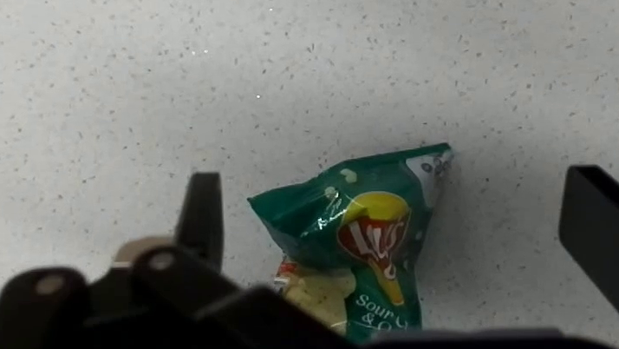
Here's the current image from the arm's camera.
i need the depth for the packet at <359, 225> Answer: ~33.6 cm
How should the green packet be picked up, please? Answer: Please grip it gently so that its contents aren't crushed.
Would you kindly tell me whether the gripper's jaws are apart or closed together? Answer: The gripper's jaws are apart.
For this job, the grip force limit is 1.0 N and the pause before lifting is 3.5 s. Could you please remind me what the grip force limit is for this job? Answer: It is 1.0 N.
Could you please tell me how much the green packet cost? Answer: Sorry, I can't tell its price.
